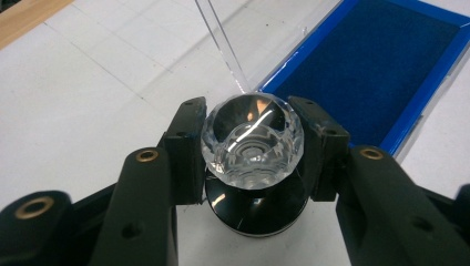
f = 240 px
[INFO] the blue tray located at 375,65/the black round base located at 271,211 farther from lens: blue tray
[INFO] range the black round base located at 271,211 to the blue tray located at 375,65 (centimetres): 11.3
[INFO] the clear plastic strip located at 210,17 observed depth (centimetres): 21.0
